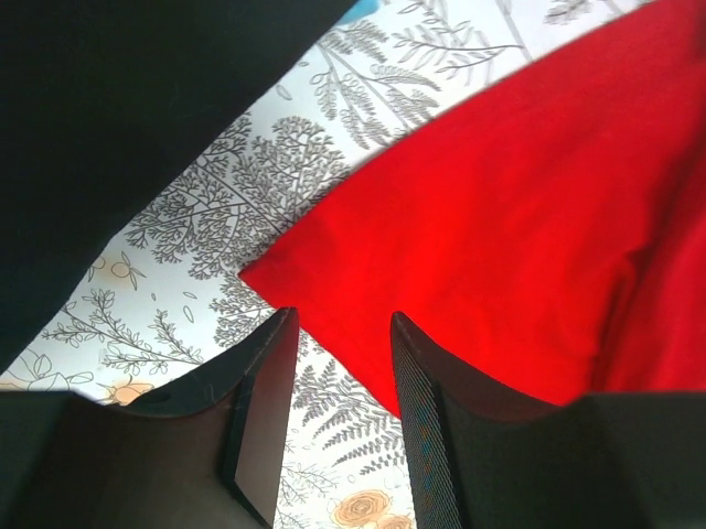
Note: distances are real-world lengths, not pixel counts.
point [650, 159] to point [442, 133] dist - 11 cm
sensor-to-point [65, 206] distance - 11 cm
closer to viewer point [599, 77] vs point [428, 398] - Point [428, 398]
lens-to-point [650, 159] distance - 20 cm
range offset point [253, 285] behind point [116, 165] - 8 cm
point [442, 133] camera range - 17 cm
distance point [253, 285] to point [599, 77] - 17 cm
